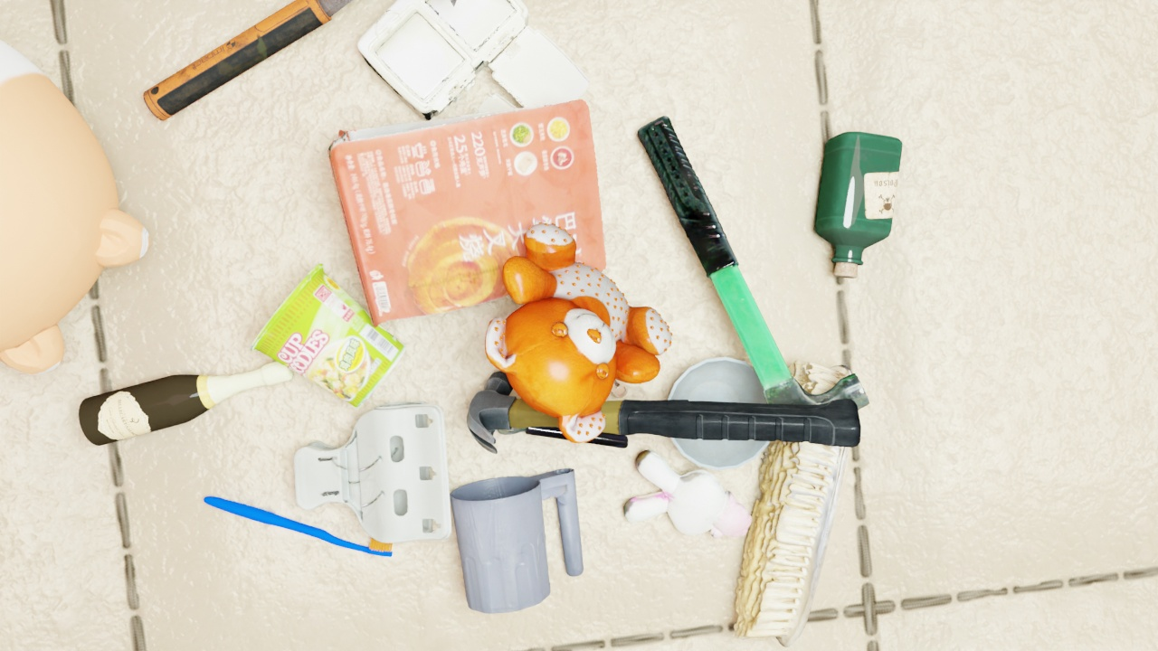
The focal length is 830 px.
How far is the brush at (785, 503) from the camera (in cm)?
78.0
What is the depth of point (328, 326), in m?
0.697
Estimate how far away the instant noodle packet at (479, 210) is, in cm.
73.0
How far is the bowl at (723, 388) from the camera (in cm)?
79.4
